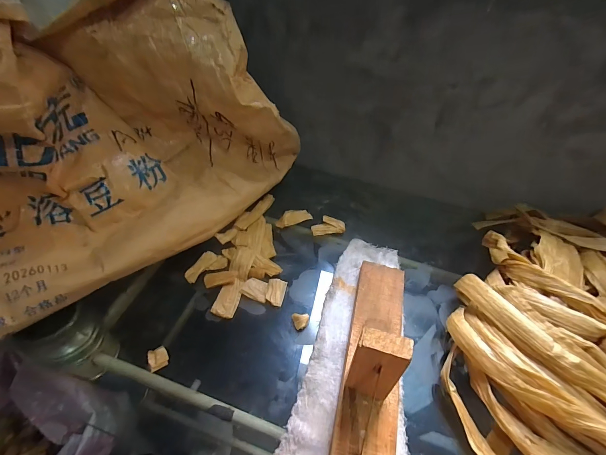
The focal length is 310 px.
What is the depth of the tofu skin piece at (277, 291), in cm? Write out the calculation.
Edges: (279, 278), (272, 305)
Physical size ≈ 3.7 cm
Apparent size = √((279 - 272)² + (305 - 278)²) = 28 px
Depth = focal length × physical size / apparent size = 310 × 3.7 / 28 = 41.0 cm
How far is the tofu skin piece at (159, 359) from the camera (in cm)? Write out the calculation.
Edges: (147, 362), (168, 354)
Physical size ≈ 2.5 cm
Apparent size = √((168 - 147)² + (362 - 354)²) = 22 px
Depth = focal length × physical size / apparent size = 310 × 2.5 / 22 = 35.2 cm
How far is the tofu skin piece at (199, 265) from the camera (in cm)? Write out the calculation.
Edges: (213, 252), (187, 281)
Physical size ≈ 5.4 cm
Apparent size = √((213 - 187)² + (281 - 252)²) = 39 px
Depth = focal length × physical size / apparent size = 310 × 5.4 / 39 = 42.9 cm
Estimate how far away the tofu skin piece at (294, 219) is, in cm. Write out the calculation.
Edges: (275, 224), (311, 214)
Physical size ≈ 6.2 cm
Apparent size = √((311 - 275)² + (224 - 214)²) = 37 px
Depth = focal length × physical size / apparent size = 310 × 6.2 / 37 = 51.9 cm
